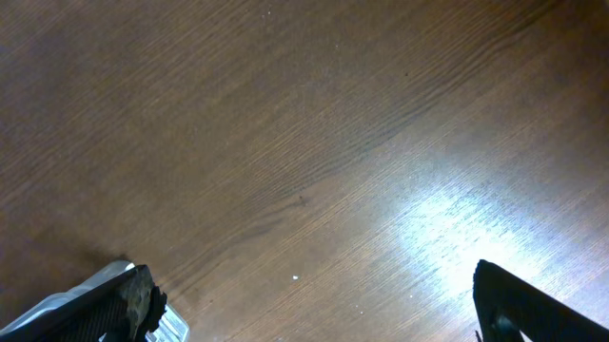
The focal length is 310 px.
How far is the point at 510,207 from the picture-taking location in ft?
1.123

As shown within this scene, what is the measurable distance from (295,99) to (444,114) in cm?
15.8

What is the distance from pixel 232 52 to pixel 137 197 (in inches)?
6.73

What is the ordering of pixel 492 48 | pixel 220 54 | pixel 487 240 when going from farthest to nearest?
pixel 487 240
pixel 492 48
pixel 220 54

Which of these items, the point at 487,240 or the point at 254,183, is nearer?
the point at 254,183

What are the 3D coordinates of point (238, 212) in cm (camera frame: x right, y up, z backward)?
(-6.5, -4.4, -31.7)

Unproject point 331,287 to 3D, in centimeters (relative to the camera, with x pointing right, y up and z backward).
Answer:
(3.3, -12.8, -33.5)

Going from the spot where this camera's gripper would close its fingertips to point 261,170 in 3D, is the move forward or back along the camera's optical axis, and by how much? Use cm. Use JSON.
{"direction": "forward", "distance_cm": 21.9}

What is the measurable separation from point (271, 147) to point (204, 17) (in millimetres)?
139

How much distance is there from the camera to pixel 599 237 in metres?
0.356

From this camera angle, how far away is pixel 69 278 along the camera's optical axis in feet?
1.017

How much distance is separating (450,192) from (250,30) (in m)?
0.266

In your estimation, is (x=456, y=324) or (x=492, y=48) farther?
(x=456, y=324)

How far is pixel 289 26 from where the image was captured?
30.0cm

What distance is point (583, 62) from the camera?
1.080 ft

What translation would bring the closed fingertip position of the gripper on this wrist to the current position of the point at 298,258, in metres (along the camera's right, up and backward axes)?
(-0.003, -0.060, -0.234)

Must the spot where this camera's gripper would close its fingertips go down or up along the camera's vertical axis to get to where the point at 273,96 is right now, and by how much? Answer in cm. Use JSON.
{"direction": "up", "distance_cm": 10.8}

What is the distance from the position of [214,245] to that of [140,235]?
0.075 m

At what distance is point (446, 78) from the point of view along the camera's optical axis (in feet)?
1.046

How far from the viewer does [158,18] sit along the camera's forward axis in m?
0.288

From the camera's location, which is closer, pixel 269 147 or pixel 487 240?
pixel 269 147

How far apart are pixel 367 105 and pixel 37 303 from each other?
391 mm

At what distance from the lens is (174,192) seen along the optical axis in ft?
1.014

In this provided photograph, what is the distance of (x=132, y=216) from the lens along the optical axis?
0.308 m

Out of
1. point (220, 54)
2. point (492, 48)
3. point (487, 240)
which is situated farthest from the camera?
point (487, 240)

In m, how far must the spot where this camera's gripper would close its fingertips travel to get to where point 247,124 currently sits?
0.233

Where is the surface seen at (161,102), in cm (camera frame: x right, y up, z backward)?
(-13.6, 6.6, -29.7)
